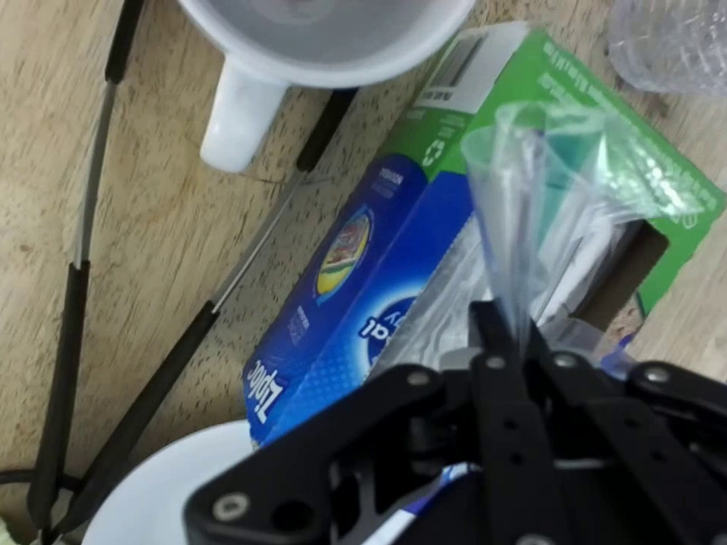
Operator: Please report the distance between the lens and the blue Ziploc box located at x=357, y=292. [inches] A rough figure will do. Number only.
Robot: 8
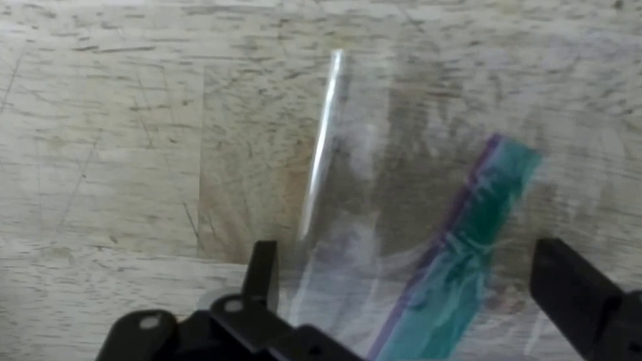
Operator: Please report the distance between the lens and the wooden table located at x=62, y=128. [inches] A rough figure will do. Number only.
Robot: 6
